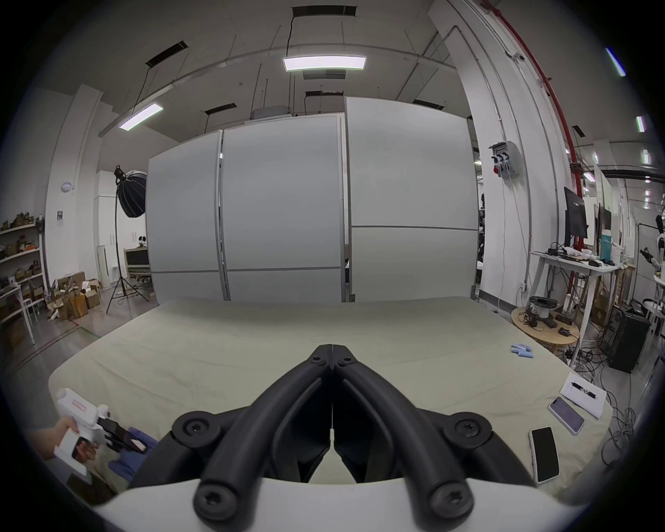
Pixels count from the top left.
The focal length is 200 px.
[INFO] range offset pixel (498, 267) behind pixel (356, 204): 1.2 ft
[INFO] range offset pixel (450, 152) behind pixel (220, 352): 2.3 ft
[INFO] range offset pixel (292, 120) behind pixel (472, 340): 2.1 ft
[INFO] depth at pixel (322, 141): 4.3 ft
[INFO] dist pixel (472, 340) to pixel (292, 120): 6.0 ft
